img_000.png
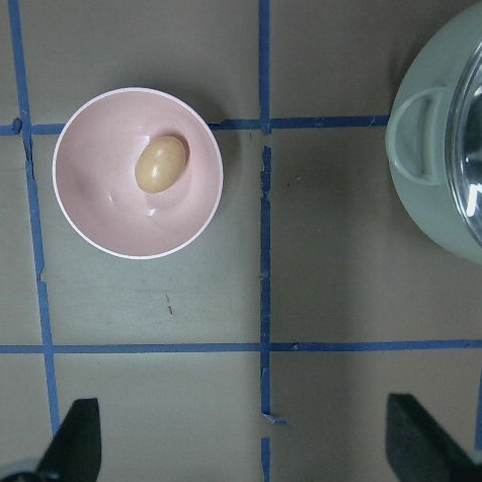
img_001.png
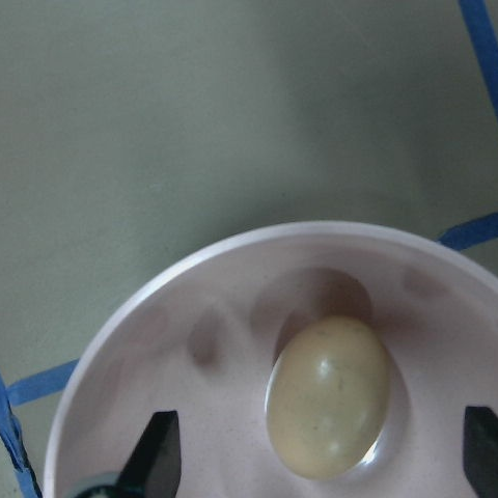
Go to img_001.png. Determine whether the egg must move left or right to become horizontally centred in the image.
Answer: left
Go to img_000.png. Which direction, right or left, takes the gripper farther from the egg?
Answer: right
